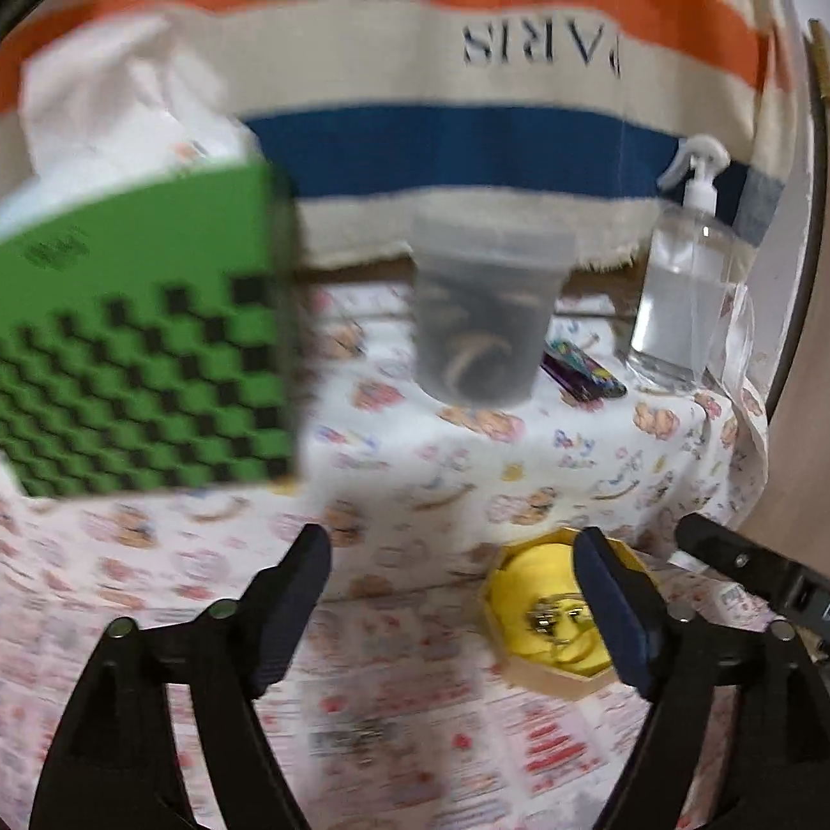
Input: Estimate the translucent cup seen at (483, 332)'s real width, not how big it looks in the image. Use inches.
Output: 3.3 in
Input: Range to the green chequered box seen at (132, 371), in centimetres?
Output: 11.3 cm
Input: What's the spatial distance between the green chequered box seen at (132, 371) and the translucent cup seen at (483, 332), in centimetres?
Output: 16.8 cm
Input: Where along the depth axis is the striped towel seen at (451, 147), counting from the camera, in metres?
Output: 0.212 m
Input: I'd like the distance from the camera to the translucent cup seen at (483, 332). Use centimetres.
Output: 20.3 cm
